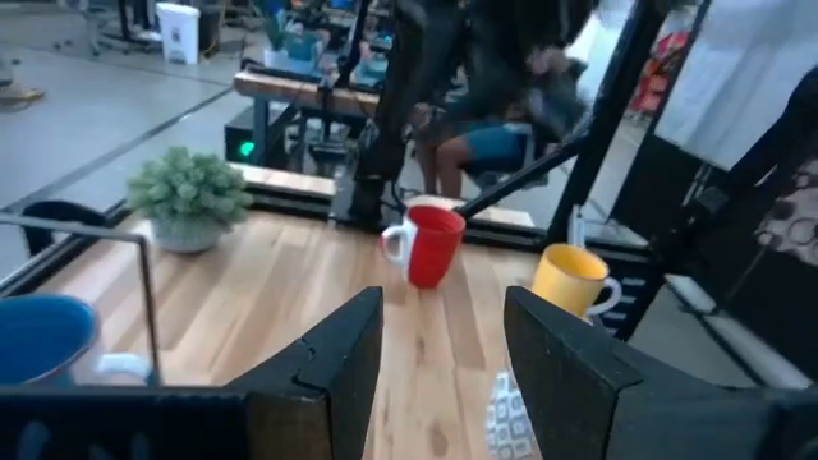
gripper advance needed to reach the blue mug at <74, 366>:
10.8 cm
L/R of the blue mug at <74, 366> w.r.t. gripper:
left
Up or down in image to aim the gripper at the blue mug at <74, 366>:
down
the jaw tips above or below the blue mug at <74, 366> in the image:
above
